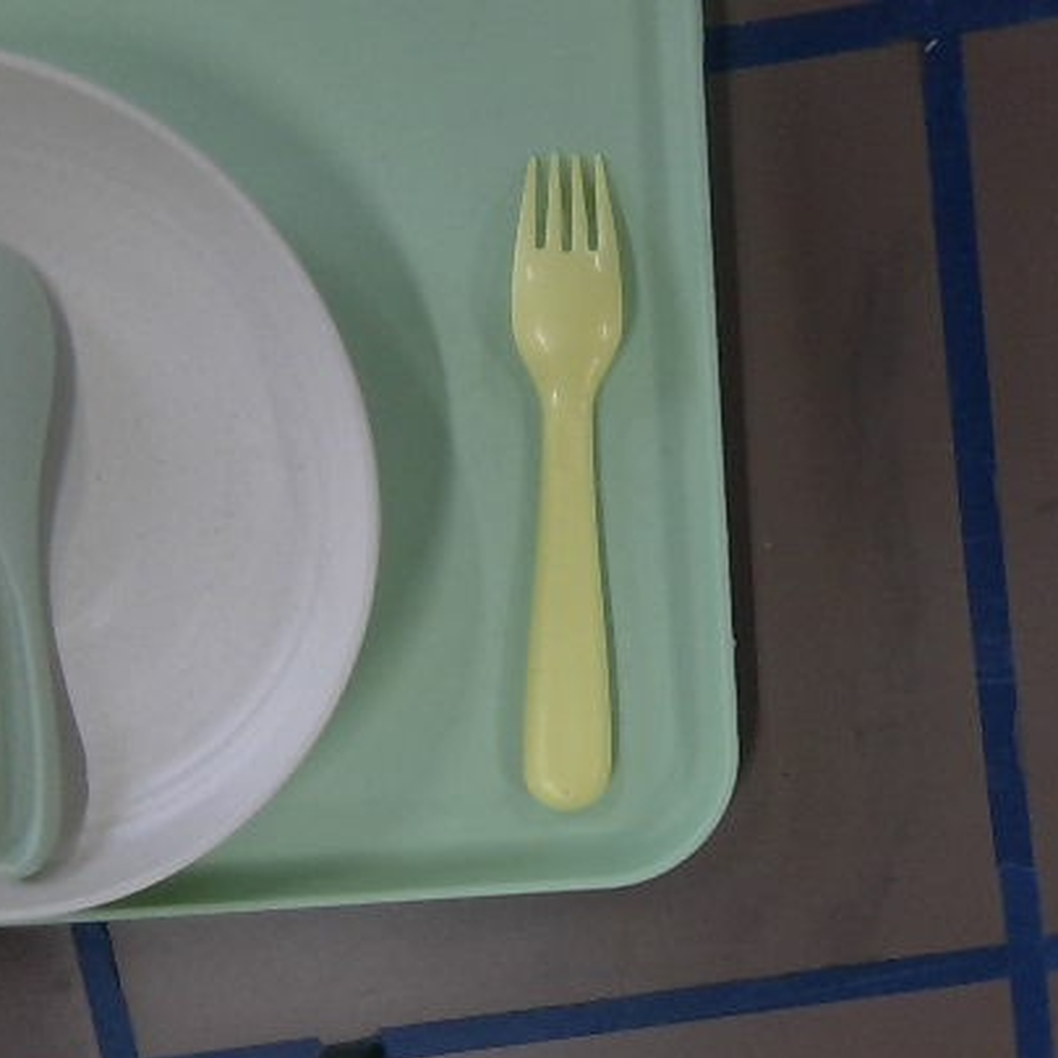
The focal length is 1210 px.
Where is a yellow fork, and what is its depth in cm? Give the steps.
Pixel: (568, 293)
Edge pixels: (566, 158), (566, 808)
Size in pixels = 808 − 158 = 650 px
Physical size ≈ 15.8 cm
Depth = focal length × physical size / size in pixels = 1210 × 15.8 / 650 = 29.4 cm
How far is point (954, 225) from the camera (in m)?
0.29
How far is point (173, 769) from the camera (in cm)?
30.6
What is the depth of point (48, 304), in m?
0.29
